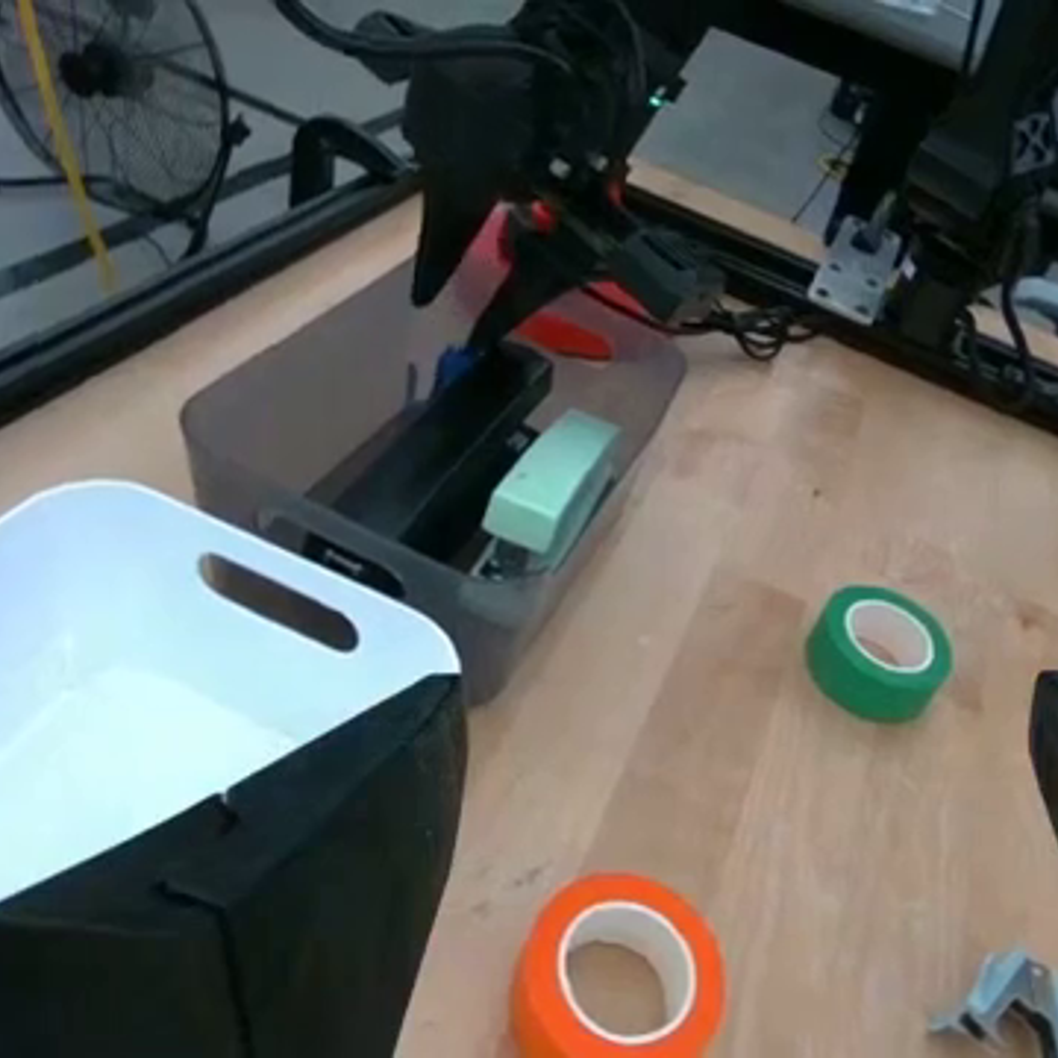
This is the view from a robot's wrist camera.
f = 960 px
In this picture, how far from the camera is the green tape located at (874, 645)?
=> ~44 cm
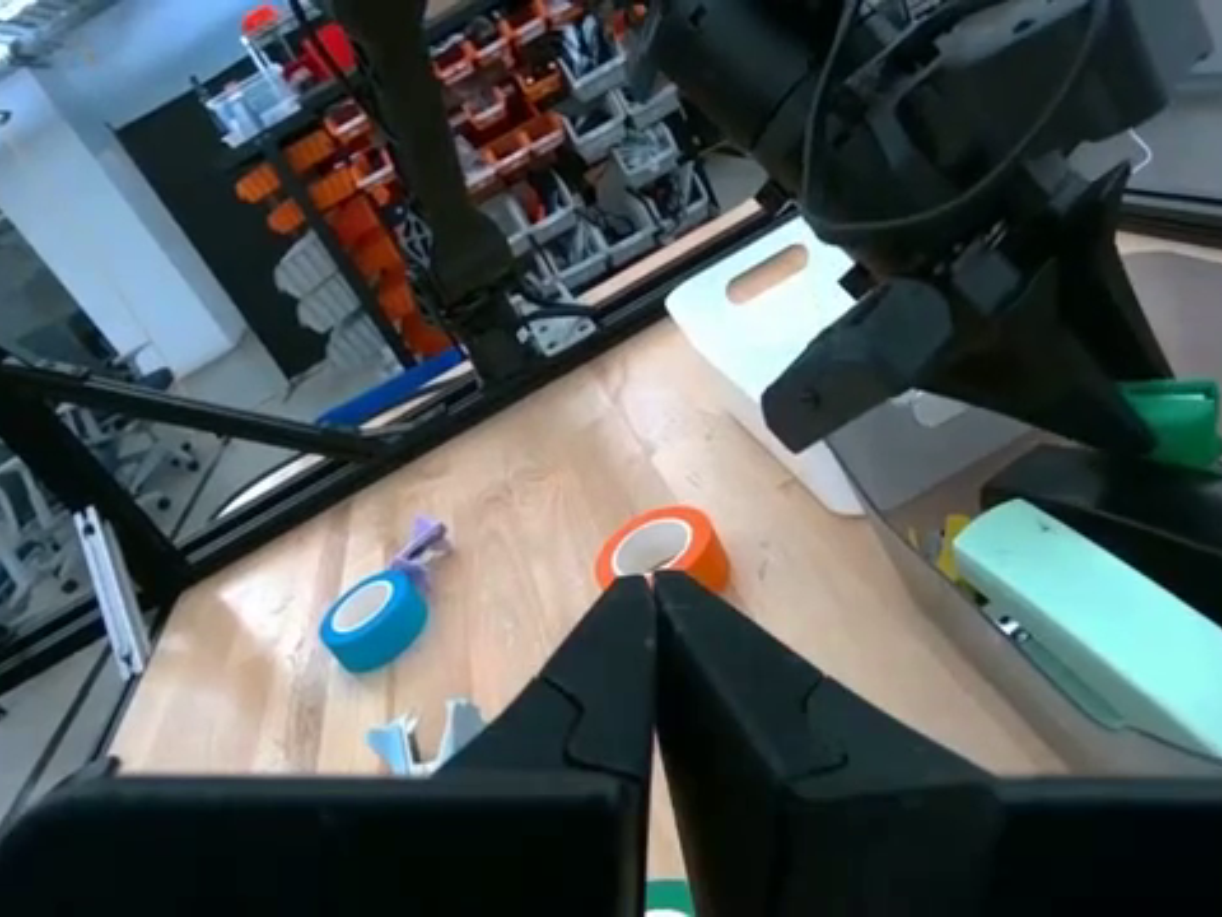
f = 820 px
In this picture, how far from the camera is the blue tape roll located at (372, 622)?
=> ~47 cm
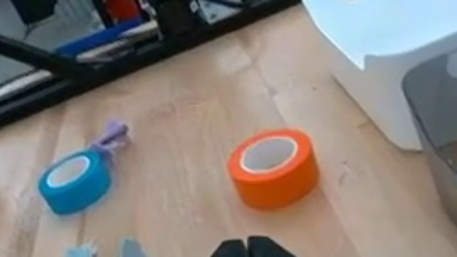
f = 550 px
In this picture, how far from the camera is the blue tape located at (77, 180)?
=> ~48 cm
